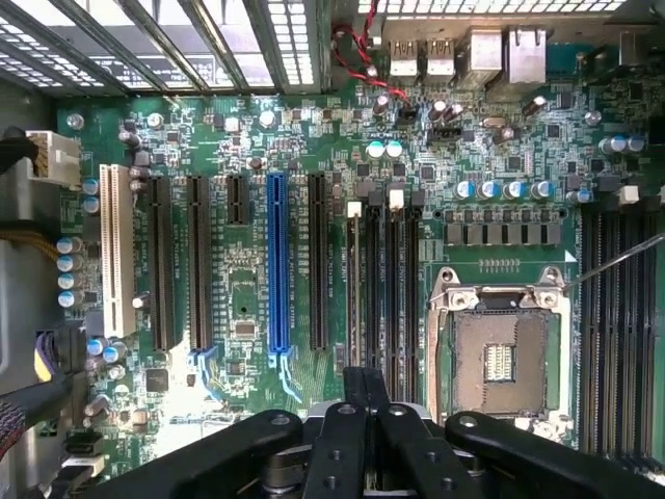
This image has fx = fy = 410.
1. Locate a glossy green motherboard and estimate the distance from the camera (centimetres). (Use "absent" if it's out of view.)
(343, 156), 21.3 centimetres
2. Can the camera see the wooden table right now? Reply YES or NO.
NO
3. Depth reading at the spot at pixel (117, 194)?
19.9 centimetres
